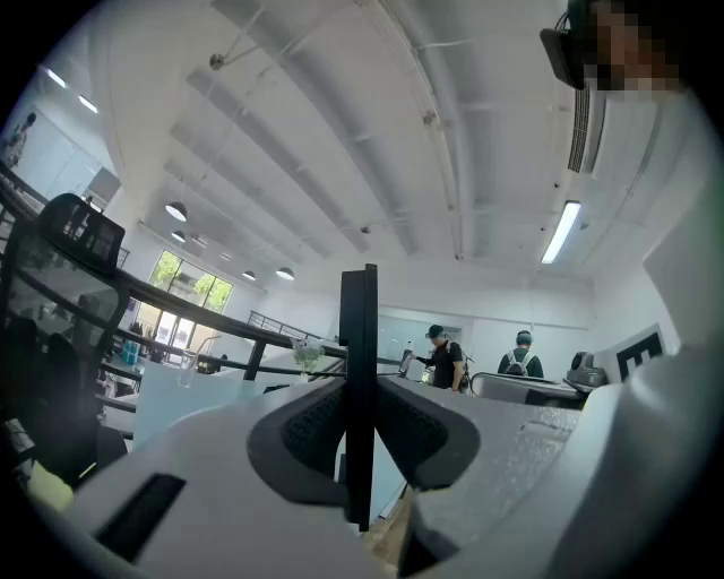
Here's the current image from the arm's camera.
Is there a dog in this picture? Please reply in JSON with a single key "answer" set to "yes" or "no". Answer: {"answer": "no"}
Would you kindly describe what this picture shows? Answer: A fisheye view from a gripper shows a bright indoor workspace with a white beamed ceiling, a black mesh chair on the left, dark railings, windows, and a couple of people in dark tops in the background.
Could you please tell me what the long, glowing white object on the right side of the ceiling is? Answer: It is a rectangular ceiling light.
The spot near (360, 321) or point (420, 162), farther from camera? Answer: Point (420, 162).
